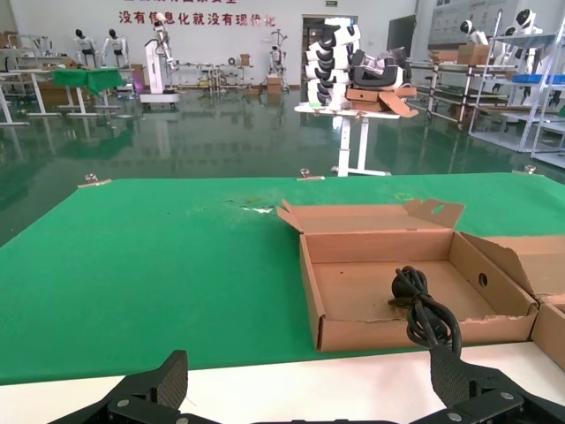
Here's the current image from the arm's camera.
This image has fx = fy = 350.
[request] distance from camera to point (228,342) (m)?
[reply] 0.395 m
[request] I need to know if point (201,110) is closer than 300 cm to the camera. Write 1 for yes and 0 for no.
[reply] 0
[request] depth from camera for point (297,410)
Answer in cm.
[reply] 31.6 cm
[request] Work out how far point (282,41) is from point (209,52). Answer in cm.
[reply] 132.2 cm
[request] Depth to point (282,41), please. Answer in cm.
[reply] 619.2 cm
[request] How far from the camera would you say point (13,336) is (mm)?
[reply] 397 mm
